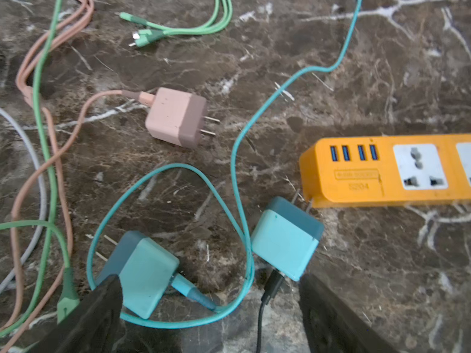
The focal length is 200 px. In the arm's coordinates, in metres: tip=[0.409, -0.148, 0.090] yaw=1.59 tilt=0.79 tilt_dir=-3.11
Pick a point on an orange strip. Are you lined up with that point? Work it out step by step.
Orange strip: pixel (393, 172)
Spot straight below the gripper: (208, 269)
Offset right in the image ≈ 0.143 m
Offset up in the image ≈ 0.066 m
Image right, in the arm's axes = (cos(yaw), sin(yaw)) = (cos(1.59), sin(1.59)) = (-0.019, 1.000)
Image up, in the arm's axes = (-sin(yaw), cos(yaw)) = (-1.000, -0.019)
Move = offset right · image right + offset up · image up = 0.143 · (-0.019, 1.000) + 0.066 · (-1.000, -0.019) = (-0.069, 0.142) m
New position = tip + move = (0.409, -0.148) + (-0.069, 0.142) = (0.340, -0.006) m
Length of the move = √((-0.069)² + 0.142²) = 0.158 m
Lined up (within 0.02 m)? 0.158 ≥ 0.02, so no
